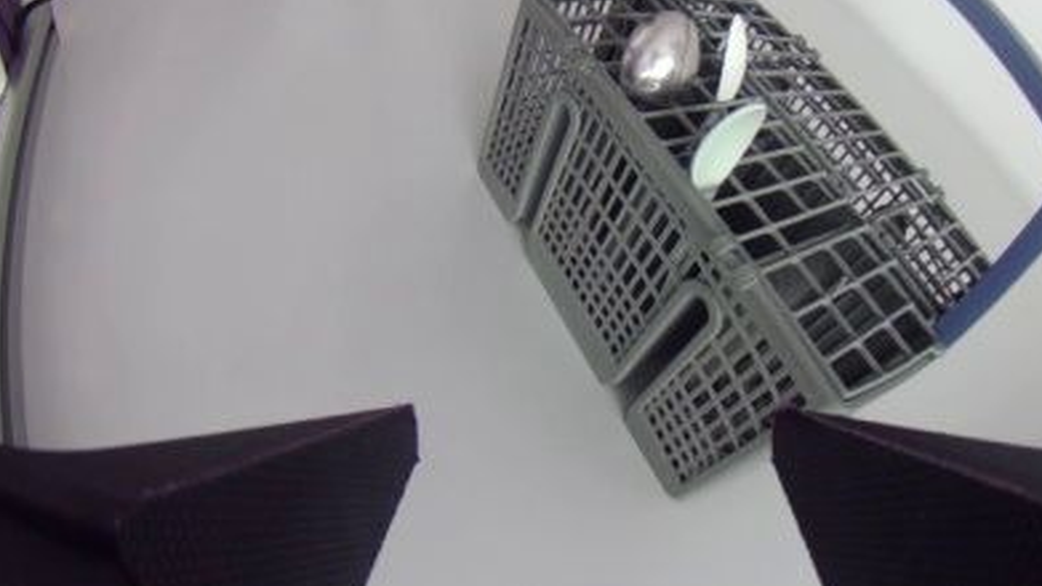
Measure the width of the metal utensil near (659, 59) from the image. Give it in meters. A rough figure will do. Around 0.03 m, I'd say.
